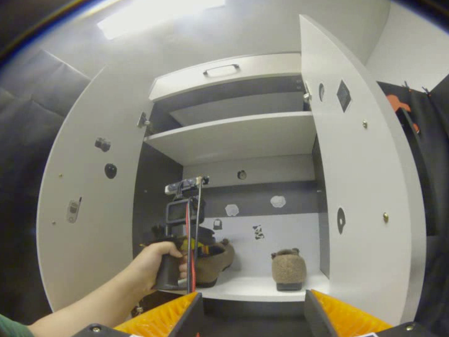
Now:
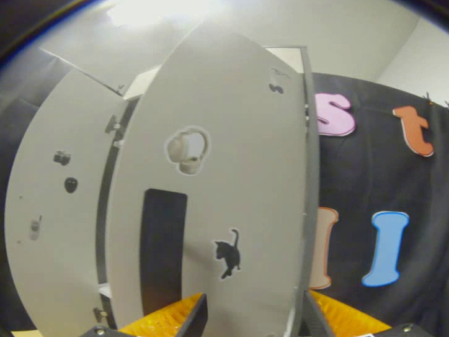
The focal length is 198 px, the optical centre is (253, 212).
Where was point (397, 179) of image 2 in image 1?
hidden
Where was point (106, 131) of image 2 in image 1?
[138, 126]
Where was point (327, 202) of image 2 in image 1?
hidden
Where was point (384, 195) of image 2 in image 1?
hidden
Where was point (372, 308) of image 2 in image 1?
hidden
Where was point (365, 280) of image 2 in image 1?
hidden
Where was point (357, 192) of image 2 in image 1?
hidden
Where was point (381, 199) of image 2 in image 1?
hidden
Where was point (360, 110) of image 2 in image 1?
hidden
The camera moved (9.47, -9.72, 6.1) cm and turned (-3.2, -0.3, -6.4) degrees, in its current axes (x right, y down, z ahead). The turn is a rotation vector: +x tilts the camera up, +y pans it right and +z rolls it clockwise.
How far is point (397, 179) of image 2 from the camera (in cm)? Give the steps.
Match in image 1: hidden, so can't triangulate
Depth ≈ 58.1 cm
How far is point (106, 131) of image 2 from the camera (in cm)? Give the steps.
Match in image 1: (138, 126)
Lens distortion: too large to triangulate
Depth ≈ 37.0 cm
